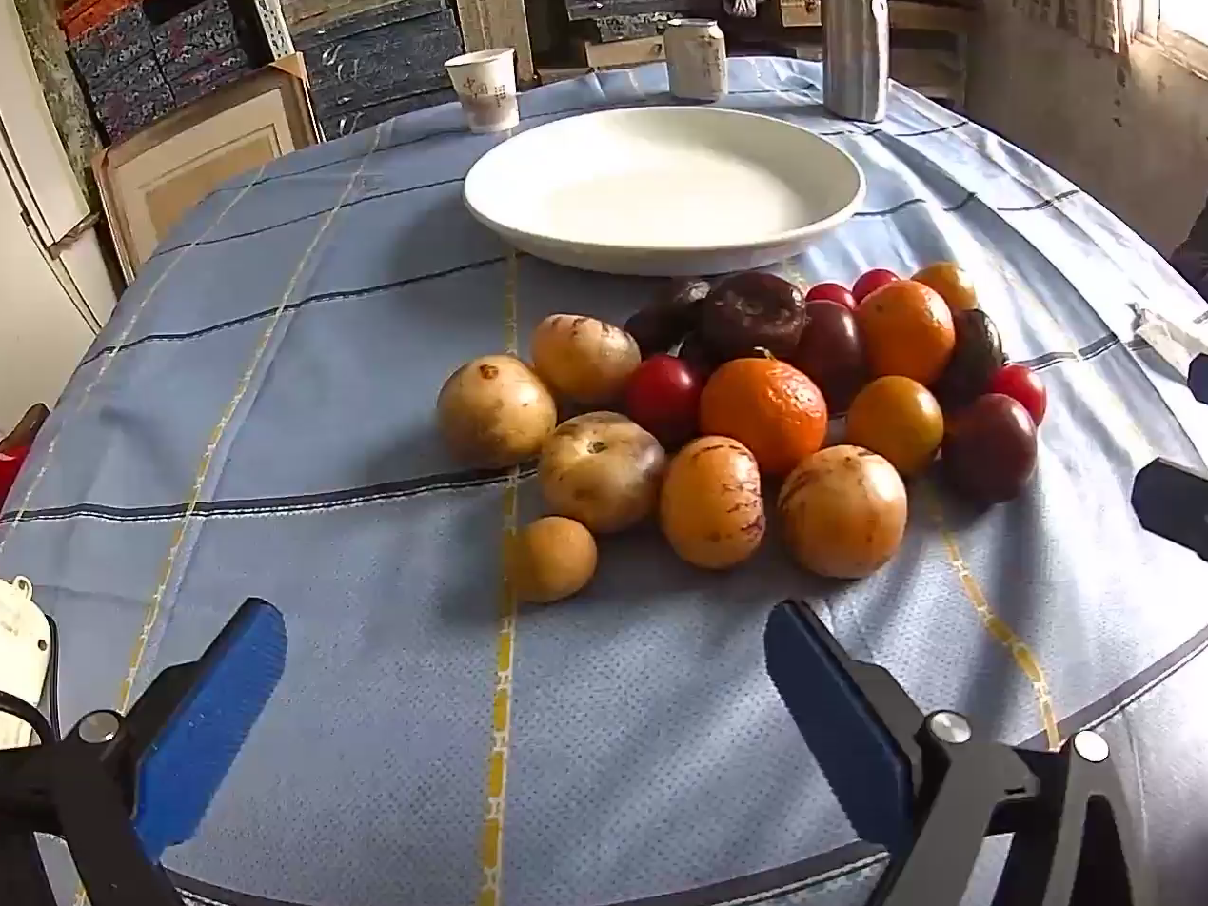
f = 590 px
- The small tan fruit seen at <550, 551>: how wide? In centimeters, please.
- Roughly 2.6 cm
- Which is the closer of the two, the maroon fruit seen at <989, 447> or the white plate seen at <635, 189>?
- The maroon fruit
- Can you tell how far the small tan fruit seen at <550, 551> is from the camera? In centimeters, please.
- Roughly 17.3 cm
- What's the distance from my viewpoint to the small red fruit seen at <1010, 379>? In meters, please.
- Roughly 0.177 m
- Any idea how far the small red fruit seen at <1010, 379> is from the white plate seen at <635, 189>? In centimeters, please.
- Roughly 27.2 cm
